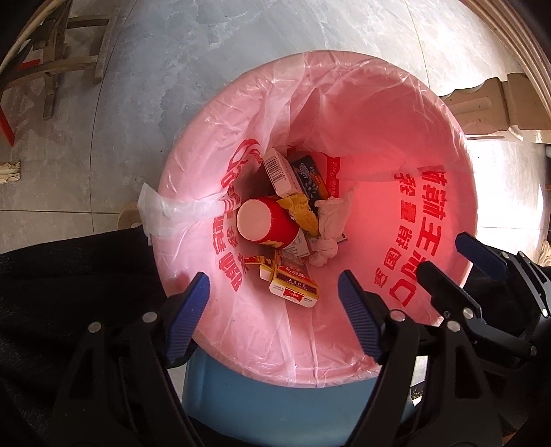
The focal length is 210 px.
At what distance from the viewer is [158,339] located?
6.4 centimetres

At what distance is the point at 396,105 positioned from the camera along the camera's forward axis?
120 millimetres

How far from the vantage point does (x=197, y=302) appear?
10.0 centimetres

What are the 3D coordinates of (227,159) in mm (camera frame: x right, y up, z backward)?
(-36, 47, -153)

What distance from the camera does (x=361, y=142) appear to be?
20.5 cm

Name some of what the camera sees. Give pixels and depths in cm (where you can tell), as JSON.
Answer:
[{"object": "crumpled white tissue", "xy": [327, 227], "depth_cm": 30.3}, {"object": "red paper cup", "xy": [265, 224], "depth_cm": 24.3}, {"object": "dark box", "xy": [310, 177], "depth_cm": 32.1}, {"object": "yellow-and-red small carton", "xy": [293, 285], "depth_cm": 23.5}, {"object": "yellow wrapper", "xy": [303, 213], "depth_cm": 27.0}, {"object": "trash bin", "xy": [276, 406]}]

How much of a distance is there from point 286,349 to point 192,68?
474mm

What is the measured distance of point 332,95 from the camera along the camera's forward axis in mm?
125

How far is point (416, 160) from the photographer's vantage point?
0.539 ft

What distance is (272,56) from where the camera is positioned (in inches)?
12.60

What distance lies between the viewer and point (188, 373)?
0.219 m

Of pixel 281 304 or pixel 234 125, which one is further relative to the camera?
pixel 281 304

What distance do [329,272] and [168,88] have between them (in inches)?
17.63

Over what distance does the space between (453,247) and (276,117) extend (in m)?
0.198

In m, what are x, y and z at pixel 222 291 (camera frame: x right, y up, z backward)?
(-0.044, -0.059, -0.167)

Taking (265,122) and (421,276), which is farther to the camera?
(265,122)

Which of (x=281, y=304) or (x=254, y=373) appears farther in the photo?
(x=281, y=304)

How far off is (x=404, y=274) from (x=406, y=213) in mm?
72
